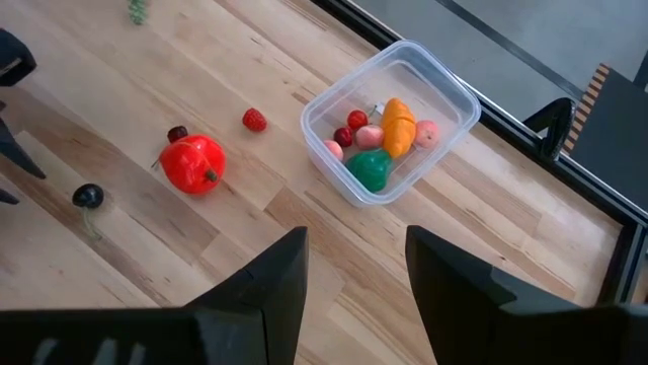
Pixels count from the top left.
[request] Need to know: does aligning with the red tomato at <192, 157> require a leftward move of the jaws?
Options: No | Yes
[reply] Yes
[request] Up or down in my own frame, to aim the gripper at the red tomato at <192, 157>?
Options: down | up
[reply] down
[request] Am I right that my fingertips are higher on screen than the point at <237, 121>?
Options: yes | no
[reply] no
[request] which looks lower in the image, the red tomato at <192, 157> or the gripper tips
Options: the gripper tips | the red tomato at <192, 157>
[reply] the gripper tips
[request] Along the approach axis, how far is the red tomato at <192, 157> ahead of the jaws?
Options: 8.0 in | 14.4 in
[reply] 8.0 in
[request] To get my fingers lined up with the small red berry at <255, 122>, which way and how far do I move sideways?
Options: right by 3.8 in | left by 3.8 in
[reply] left by 3.8 in
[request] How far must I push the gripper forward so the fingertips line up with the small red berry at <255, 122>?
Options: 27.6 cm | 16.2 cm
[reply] 27.6 cm
